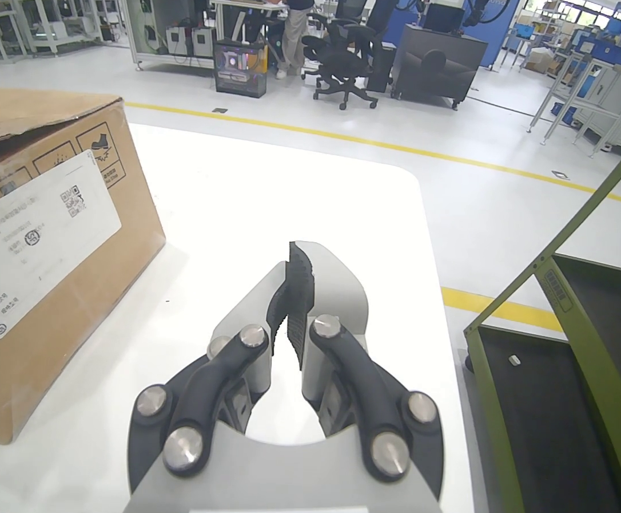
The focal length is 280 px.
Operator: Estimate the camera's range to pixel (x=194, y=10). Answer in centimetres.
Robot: 316.6 cm
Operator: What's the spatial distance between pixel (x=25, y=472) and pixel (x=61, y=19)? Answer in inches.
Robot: 248.7 in
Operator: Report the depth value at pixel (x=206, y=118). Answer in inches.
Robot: 91.6 in
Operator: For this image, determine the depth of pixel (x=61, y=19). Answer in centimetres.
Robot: 368.9 cm
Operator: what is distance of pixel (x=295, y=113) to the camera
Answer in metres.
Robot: 2.651 m
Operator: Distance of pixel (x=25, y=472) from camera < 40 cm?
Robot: yes
